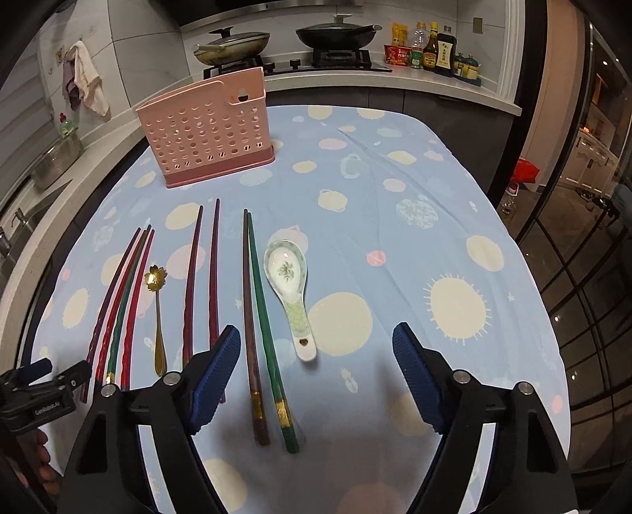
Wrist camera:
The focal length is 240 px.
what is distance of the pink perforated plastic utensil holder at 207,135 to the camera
around 27.8 cm
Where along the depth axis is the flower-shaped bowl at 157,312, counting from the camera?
around 19.7 cm
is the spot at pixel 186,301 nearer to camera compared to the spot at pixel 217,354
no
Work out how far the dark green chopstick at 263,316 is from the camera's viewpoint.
around 19.1 cm
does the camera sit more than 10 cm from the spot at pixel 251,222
yes
